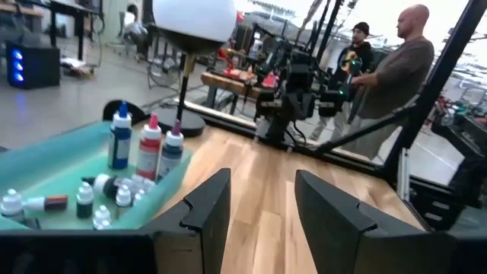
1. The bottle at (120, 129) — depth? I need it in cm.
about 42.1 cm
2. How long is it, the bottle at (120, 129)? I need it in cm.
about 12.4 cm
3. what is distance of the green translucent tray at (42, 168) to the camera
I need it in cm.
about 37.0 cm
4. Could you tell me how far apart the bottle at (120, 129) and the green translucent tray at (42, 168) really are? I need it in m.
about 0.123 m
